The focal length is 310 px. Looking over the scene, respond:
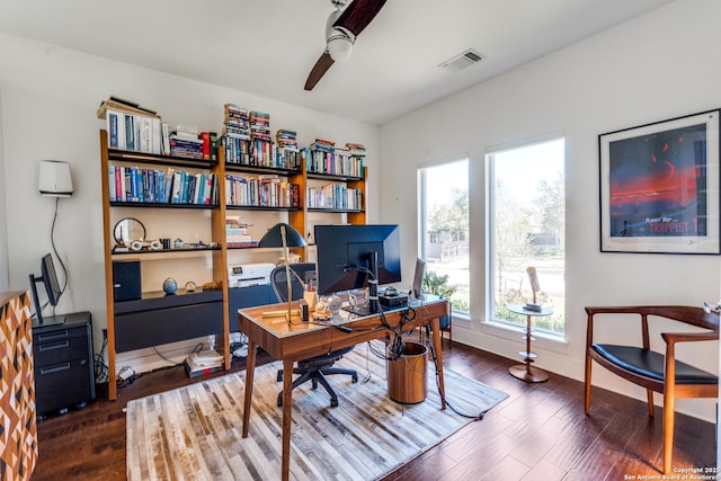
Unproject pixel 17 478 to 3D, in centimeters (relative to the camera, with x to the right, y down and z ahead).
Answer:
(-147, 102, 132)

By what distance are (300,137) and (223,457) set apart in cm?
324

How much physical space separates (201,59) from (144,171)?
1.10 m

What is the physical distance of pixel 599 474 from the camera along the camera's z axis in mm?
1580

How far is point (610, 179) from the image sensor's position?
2.38 m

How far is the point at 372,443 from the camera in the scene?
184 cm

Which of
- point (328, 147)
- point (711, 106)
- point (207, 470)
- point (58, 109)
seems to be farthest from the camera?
point (328, 147)

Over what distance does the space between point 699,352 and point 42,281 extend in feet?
15.4

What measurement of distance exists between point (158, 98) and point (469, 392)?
3.78m

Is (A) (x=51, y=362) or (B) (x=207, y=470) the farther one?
(A) (x=51, y=362)

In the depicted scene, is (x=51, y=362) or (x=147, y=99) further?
(x=147, y=99)

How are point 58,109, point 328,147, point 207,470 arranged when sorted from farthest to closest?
point 328,147 > point 58,109 > point 207,470

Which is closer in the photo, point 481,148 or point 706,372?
point 706,372

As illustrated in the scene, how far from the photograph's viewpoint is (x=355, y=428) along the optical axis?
197cm

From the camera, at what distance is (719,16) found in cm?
193

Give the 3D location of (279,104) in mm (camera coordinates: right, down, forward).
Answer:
(-946, -1601, 3617)

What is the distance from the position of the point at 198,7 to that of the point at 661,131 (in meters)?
3.29

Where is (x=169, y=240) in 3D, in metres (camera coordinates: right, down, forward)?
(-1.71, 0.00, 2.75)

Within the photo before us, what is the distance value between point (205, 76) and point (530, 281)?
142 inches

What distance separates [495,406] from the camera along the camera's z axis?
87.4 inches

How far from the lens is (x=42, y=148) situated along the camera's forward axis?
2465 mm

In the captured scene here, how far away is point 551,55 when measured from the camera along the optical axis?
270cm

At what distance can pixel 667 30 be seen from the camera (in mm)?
2117
